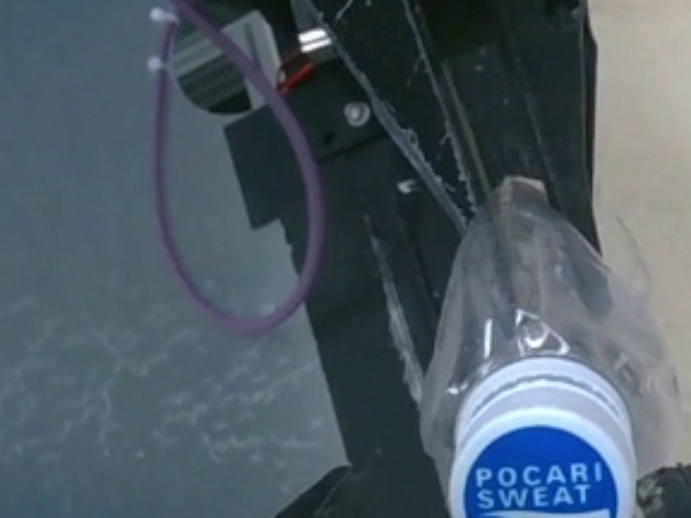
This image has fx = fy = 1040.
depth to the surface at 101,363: 0.628 meters
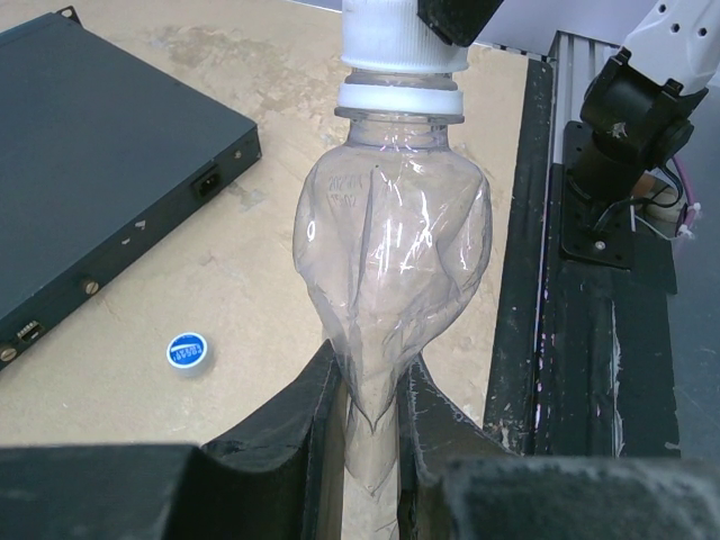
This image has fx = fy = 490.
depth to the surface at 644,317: 0.412 meters
